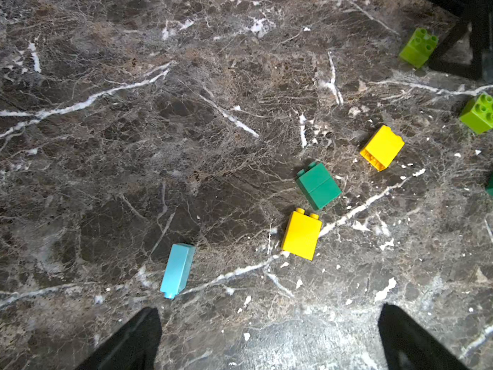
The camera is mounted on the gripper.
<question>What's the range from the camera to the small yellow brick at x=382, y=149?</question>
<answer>27.1 cm.</answer>
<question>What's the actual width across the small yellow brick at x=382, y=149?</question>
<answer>4.1 cm.</answer>
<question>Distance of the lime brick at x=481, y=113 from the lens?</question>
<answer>28.7 cm.</answer>
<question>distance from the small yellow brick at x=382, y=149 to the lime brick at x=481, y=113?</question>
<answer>13.6 cm.</answer>
